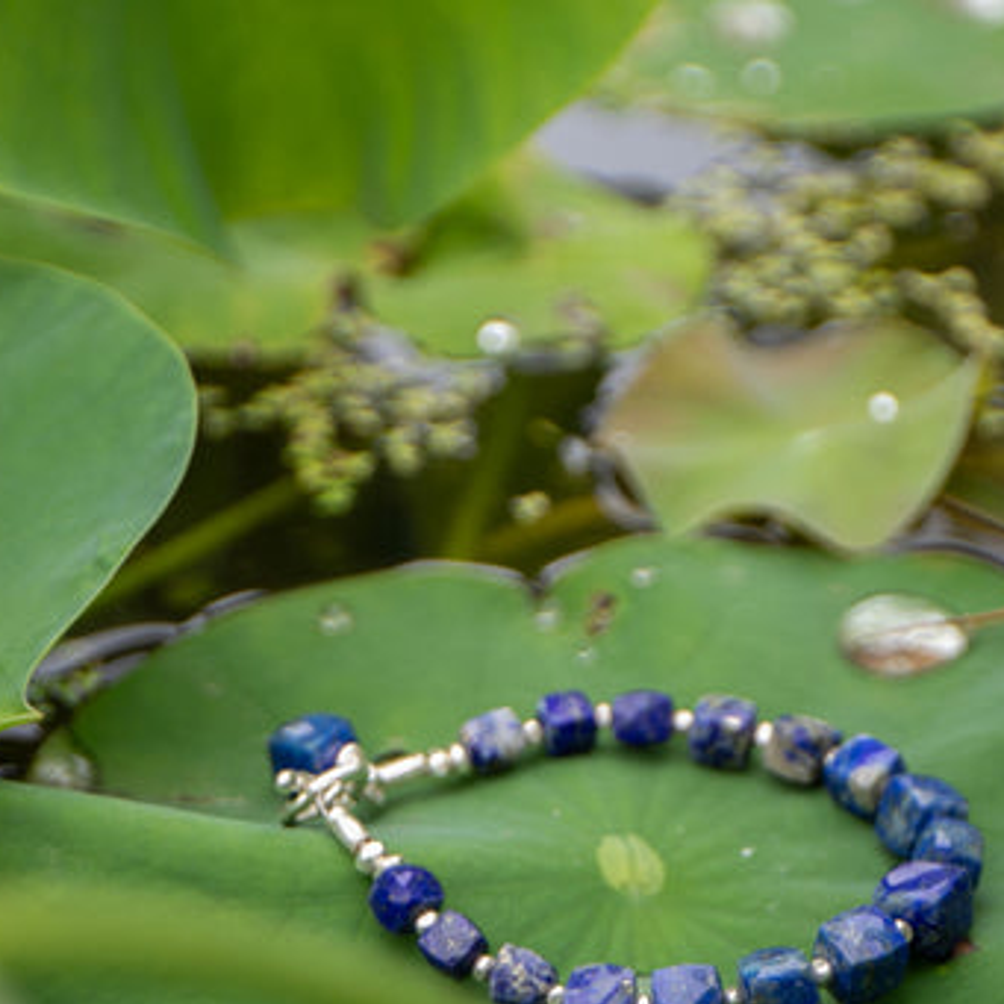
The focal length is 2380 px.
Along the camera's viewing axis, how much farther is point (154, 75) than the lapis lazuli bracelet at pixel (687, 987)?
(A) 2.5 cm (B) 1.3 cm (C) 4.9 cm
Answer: C
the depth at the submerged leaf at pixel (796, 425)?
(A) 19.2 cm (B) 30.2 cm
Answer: B
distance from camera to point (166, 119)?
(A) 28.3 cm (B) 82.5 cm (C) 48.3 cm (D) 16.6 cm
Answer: A
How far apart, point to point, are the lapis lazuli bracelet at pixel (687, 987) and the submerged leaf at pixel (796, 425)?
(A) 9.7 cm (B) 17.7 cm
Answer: A
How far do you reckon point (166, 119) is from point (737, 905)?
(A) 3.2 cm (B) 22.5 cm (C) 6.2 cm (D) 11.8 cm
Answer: D
